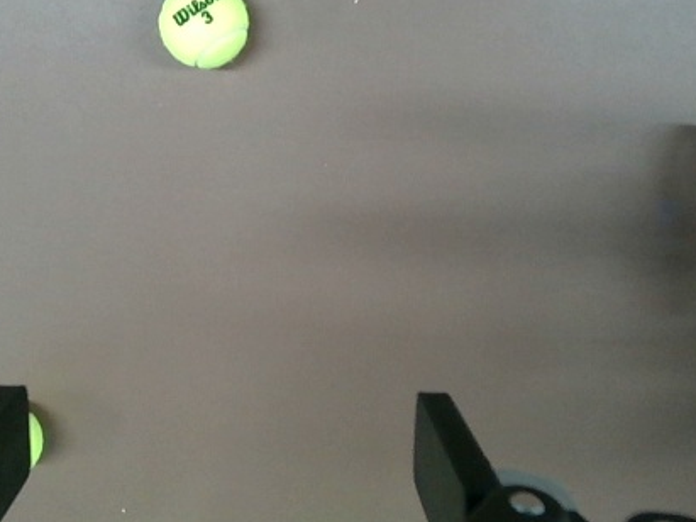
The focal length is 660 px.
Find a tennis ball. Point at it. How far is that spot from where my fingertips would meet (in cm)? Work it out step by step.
Where the fingertips would meet: at (223, 428), depth ≈ 16.4 cm
Tennis ball: at (204, 12), depth ≈ 48.3 cm
Ahead = object depth - fingertip depth = 48.3 - 16.4 = 31.9 cm
Right of the fingertips ≈ -3.4 cm
Down from the fingertips ≈ -18.5 cm
Distance = √(ahead² + right² + down²) = √(31.9² + (-3.4)² + (-18.5)²) = 37.0 cm
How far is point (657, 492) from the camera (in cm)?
62.3
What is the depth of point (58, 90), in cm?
55.9
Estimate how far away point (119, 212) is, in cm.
58.0
